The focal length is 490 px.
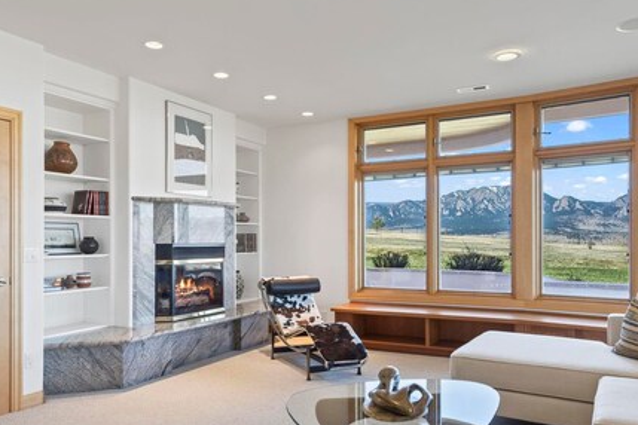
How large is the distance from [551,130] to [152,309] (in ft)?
14.9

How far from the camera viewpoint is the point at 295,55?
163 inches

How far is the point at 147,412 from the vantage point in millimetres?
3410

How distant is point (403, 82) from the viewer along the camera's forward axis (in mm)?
4910

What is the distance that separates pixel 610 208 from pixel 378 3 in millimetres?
3404

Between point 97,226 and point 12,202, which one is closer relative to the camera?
point 12,202

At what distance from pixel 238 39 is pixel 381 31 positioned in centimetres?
108

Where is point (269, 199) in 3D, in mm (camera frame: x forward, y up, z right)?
(6778, 164, -688)

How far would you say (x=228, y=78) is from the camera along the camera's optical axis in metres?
4.68

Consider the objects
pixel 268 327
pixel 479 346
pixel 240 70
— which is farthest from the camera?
pixel 268 327

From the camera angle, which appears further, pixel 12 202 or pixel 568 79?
pixel 568 79

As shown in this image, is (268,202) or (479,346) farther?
(268,202)

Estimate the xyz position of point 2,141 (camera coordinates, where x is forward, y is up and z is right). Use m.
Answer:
(3.55, 0.51, -2.33)

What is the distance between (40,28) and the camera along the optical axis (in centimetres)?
356

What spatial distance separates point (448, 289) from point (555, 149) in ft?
6.25

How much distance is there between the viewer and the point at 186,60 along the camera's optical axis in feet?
13.8

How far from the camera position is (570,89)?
5.16 m

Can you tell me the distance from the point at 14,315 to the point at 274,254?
3.58 m

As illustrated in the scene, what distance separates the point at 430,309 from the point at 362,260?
1169 mm

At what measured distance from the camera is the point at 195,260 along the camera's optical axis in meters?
5.16

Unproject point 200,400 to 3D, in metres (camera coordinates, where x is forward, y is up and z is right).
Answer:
(3.70, -1.48, -0.94)

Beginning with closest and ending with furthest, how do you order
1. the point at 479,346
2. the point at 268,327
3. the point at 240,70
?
the point at 479,346 → the point at 240,70 → the point at 268,327

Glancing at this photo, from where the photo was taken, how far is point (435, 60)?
4.31 meters
